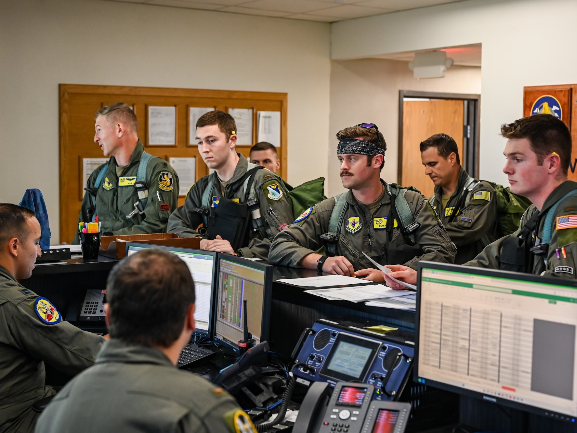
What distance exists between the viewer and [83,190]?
630 centimetres

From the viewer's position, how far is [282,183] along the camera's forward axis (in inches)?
167

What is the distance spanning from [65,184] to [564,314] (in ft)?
17.7

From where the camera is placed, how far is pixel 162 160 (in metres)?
4.67

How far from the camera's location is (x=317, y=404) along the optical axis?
179 centimetres

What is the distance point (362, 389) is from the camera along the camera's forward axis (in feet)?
5.93

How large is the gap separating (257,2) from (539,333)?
17.6ft

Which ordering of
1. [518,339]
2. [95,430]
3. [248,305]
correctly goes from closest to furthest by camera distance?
1. [95,430]
2. [518,339]
3. [248,305]

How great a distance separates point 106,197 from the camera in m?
4.64

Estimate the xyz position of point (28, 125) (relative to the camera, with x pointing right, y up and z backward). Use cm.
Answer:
(-236, 82, -601)

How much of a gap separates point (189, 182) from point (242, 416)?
5679 mm

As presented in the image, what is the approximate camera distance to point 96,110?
6288 millimetres

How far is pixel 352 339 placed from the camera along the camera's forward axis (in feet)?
6.73

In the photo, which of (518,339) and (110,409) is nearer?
(110,409)

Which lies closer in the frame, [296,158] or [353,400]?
[353,400]

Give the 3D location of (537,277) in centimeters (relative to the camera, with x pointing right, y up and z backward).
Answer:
(61, -15, -161)

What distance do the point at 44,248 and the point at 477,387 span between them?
238cm

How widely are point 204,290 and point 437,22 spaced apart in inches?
184

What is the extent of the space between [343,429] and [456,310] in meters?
0.43

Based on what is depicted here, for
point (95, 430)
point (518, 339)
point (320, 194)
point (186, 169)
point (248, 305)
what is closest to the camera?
point (95, 430)

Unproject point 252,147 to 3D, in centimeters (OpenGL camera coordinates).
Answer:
(-33, 65, -619)

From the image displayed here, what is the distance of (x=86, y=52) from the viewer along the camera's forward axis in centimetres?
620

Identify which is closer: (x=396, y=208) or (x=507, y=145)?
(x=507, y=145)
